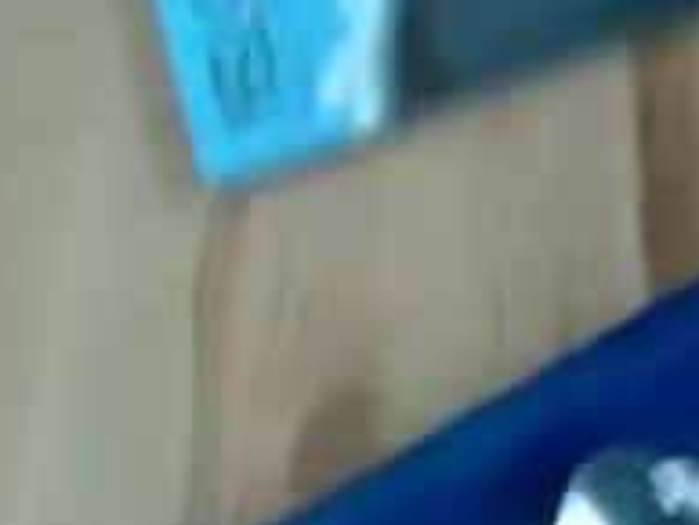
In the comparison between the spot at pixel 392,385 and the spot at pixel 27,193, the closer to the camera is the spot at pixel 392,385.
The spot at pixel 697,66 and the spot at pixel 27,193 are 16 centimetres apart.
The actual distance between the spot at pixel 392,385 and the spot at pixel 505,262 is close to 4 centimetres.
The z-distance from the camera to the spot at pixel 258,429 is 25 centimetres.
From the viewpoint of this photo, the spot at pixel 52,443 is 26 centimetres away.
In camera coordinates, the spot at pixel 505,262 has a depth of 25 centimetres.
